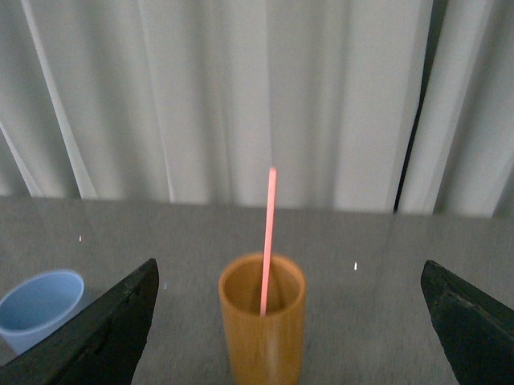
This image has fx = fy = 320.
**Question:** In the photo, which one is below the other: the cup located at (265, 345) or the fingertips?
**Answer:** the cup located at (265, 345)

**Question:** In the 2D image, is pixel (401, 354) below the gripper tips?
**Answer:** yes

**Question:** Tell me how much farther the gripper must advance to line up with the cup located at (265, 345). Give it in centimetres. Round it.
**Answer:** 10 centimetres

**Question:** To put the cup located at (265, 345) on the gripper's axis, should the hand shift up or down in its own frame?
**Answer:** down

